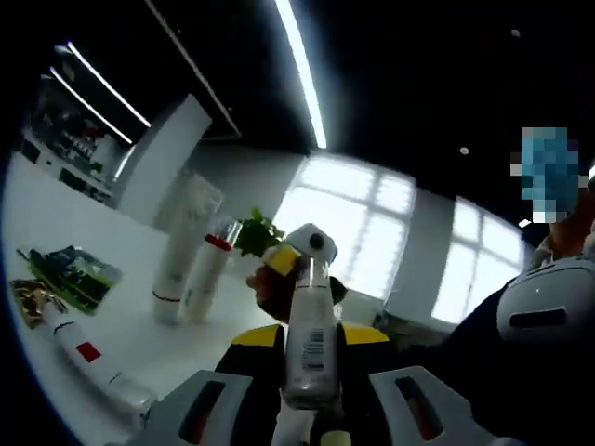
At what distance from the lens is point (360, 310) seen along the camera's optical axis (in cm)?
221.9

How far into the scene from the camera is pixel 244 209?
2845 mm

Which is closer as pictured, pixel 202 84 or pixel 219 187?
pixel 202 84

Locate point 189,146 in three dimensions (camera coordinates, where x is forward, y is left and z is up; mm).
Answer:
(2461, 1847, 1385)

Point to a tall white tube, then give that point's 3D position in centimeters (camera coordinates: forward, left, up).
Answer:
(184, 251), at (20.7, 15.0, -2.0)

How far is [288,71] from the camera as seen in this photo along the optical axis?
6.006 feet

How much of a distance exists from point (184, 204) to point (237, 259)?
2.842 ft

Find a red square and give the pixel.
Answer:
(93, 358)

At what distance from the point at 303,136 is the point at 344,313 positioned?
2.797 m

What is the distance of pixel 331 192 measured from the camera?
2.760 meters

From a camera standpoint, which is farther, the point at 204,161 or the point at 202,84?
the point at 204,161

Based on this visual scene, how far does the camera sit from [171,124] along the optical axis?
6.557 feet

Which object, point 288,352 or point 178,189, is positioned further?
point 178,189

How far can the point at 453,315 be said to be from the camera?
189.8cm

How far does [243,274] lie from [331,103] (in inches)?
94.41

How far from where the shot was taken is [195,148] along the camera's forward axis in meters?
3.551

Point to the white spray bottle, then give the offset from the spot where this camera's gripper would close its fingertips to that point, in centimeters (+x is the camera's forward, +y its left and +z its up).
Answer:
(309,321), offset (-2.2, -0.4, 0.2)

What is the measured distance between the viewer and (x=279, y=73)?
1.903 meters

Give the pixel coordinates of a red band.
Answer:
[218, 242]

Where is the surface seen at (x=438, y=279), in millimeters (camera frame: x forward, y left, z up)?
(2082, -1687, -572)

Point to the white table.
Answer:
[112,316]

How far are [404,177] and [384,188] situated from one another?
1.302ft
